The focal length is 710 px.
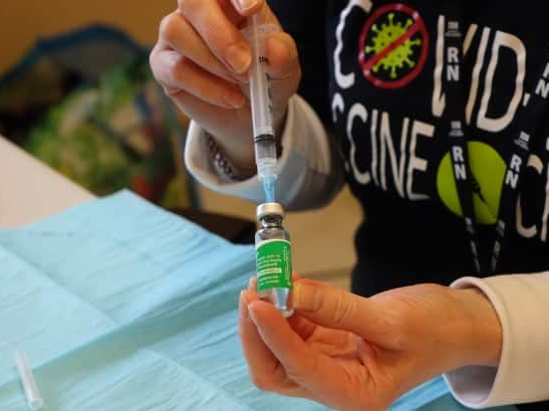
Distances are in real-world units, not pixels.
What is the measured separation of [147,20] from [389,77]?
1303 mm

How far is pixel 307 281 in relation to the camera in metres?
0.44

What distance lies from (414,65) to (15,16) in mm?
1342

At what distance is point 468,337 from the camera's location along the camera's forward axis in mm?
502

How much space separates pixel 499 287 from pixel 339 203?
1270 millimetres

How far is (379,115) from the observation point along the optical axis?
2.26ft

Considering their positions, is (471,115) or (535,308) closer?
(535,308)

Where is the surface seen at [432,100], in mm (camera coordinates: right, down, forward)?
(147, -98, 658)

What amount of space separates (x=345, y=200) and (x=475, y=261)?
3.61ft

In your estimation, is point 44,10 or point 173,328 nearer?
point 173,328

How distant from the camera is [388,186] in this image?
716mm

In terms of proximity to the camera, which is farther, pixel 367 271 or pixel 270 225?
pixel 367 271

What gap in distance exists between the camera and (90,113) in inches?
63.4

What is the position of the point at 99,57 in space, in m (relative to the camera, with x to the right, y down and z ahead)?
(-0.42, -0.36, 1.73)

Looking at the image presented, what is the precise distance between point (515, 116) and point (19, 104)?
1.32 meters

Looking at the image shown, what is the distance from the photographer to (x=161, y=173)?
1706 millimetres

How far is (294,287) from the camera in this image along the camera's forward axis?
1.43ft

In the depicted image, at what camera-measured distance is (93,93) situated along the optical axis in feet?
5.35

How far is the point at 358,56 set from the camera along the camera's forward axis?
2.31ft

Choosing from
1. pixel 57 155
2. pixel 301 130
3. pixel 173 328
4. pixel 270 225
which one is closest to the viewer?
pixel 270 225

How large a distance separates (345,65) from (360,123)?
0.06m

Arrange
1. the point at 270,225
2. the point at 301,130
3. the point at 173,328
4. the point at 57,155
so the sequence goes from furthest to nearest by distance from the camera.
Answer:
the point at 57,155 > the point at 301,130 > the point at 173,328 > the point at 270,225

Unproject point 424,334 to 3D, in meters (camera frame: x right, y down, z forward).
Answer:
(0.10, 0.09, 0.48)
